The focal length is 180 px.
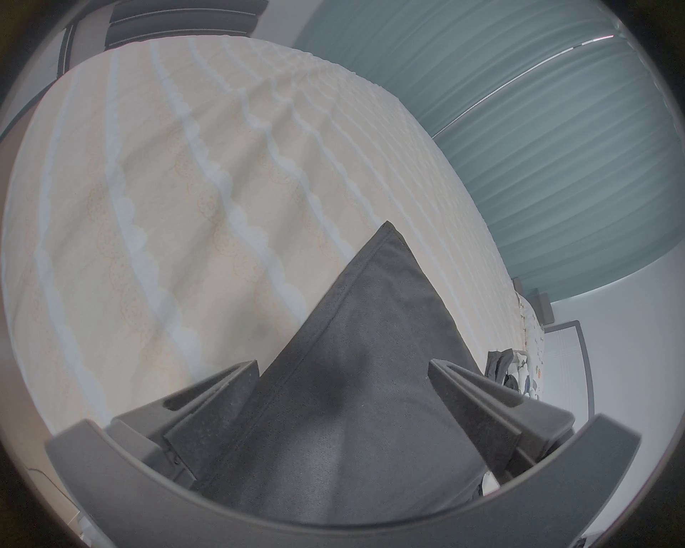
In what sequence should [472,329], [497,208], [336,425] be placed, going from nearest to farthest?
[336,425]
[472,329]
[497,208]

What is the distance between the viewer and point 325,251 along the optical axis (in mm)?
167

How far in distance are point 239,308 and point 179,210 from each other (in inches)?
3.28

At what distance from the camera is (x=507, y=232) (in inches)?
44.06

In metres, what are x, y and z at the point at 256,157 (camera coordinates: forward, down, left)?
(0.150, -0.112, 0.082)

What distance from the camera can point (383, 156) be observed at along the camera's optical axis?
31.5 centimetres

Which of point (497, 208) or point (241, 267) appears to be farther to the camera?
point (497, 208)

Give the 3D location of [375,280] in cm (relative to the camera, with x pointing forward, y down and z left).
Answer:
(18.4, 0.7, -3.4)

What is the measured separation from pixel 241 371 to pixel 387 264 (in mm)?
170

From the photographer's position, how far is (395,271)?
0.670 feet

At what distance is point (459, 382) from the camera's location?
0.07m

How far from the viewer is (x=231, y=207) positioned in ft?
0.41

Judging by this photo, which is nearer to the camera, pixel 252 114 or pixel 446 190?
pixel 252 114

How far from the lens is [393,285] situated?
196 mm

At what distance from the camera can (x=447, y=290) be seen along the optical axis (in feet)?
0.96

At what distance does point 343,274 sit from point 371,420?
131mm

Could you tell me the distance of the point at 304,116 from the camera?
0.709 ft

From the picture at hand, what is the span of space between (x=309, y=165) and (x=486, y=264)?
2.214 feet

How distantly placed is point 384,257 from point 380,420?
164 mm

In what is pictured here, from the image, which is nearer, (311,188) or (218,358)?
(218,358)

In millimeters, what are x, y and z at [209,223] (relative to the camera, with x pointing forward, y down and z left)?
(112, -36, 94)

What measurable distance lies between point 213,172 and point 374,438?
0.27 m

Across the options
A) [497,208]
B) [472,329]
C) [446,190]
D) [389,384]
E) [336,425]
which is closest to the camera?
[336,425]
